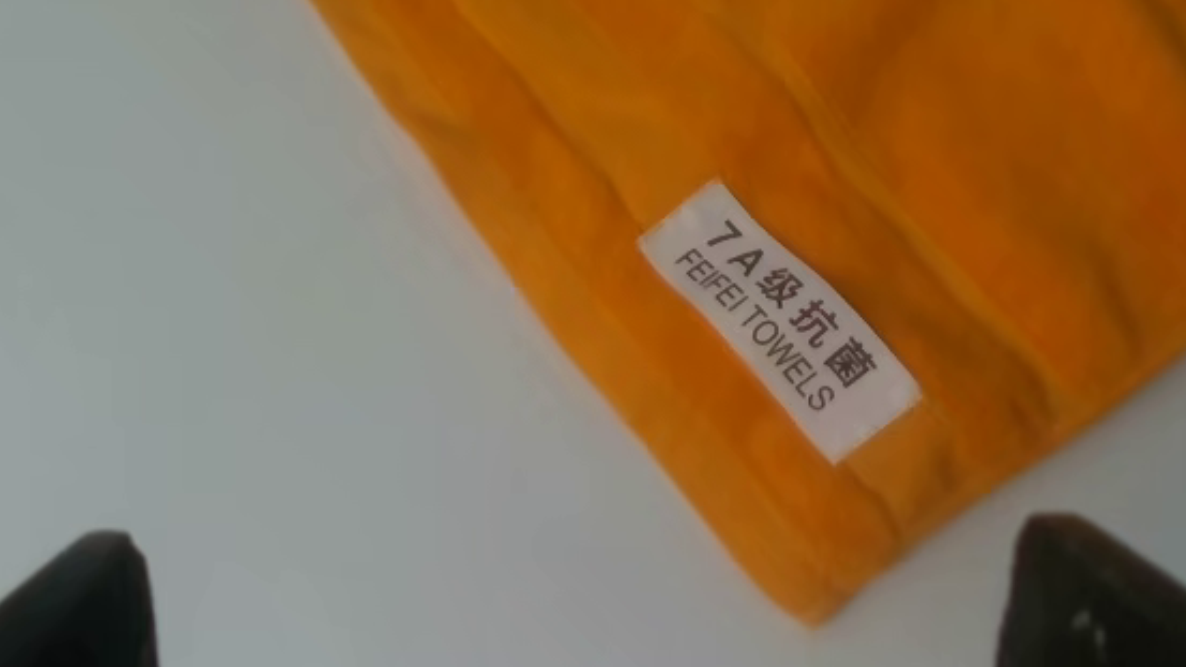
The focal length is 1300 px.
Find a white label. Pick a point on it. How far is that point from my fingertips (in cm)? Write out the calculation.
Where the fingertips would meet: at (558, 577), depth ≈ 12.4 cm
White label: at (779, 316), depth ≈ 34.1 cm
Ahead = object depth − fingertip depth = 34.1 − 12.4 = 21.7 cm
Right of the fingertips ≈ 6.4 cm
Down from the fingertips ≈ -1.5 cm
Total distance = √(ahead² + right² + down²) = √(21.7² + 6.4² + (-1.5)²) = 22.7 cm
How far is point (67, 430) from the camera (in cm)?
35.8
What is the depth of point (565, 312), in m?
0.360
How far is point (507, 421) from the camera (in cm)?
35.4
